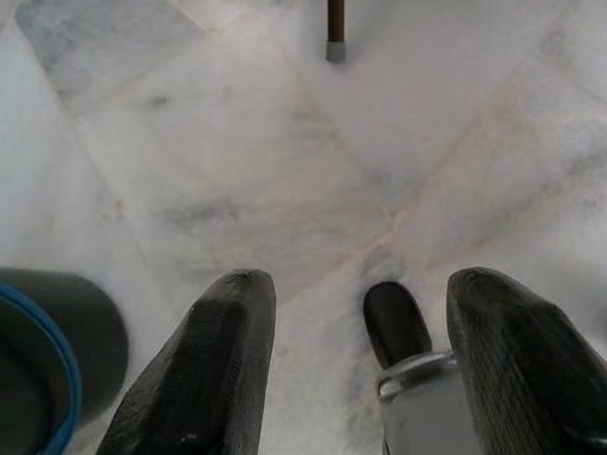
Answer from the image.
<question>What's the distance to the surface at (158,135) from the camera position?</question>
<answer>70.0 centimetres</answer>
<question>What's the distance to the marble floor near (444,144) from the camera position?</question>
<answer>62.5 centimetres</answer>
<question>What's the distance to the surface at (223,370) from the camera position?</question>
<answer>6.3 centimetres</answer>
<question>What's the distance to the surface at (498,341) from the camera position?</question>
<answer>7.2 centimetres</answer>
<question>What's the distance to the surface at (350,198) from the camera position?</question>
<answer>64.1 centimetres</answer>
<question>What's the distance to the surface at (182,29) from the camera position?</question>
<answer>70.3 centimetres</answer>
